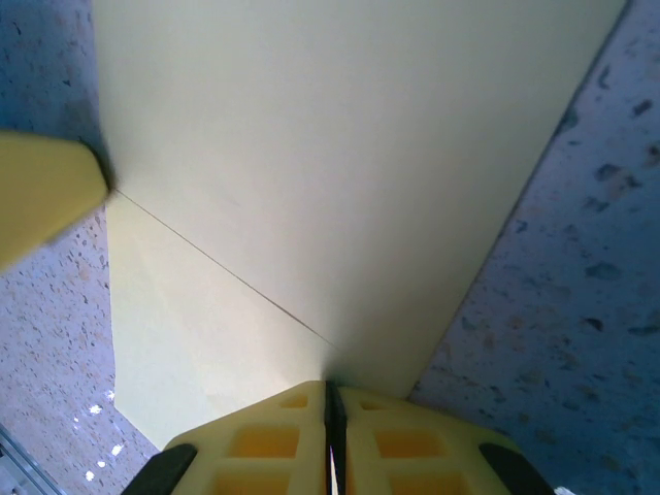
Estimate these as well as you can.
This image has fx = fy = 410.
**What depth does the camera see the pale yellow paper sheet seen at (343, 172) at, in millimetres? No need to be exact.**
70 mm

